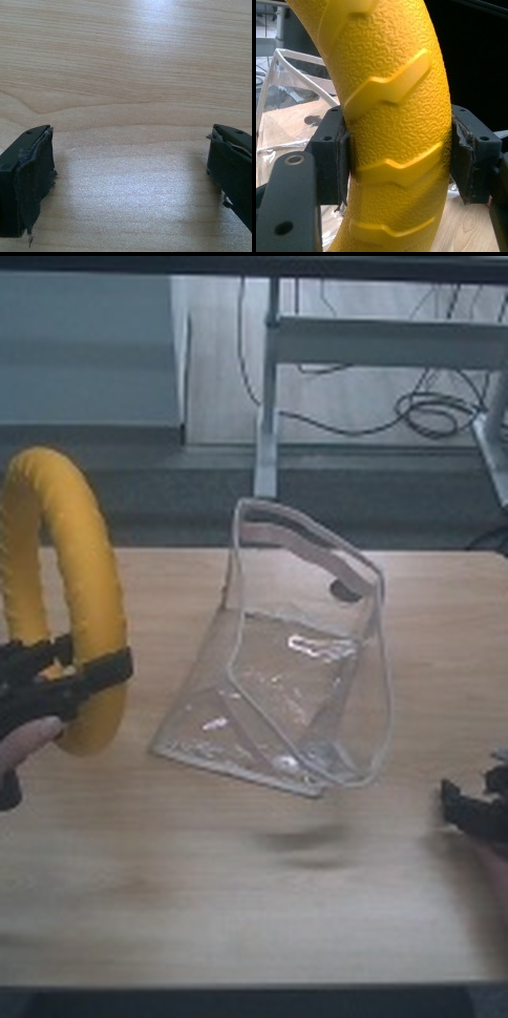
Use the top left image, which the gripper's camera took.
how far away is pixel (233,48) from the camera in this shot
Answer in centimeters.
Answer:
16.6 cm
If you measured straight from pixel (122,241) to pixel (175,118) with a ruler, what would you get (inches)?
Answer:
2.9 in
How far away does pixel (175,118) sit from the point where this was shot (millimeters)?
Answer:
137 mm
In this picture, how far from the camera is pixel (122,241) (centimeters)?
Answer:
10.4 cm
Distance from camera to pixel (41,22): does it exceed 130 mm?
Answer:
yes
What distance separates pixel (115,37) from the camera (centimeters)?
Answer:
16.5 cm
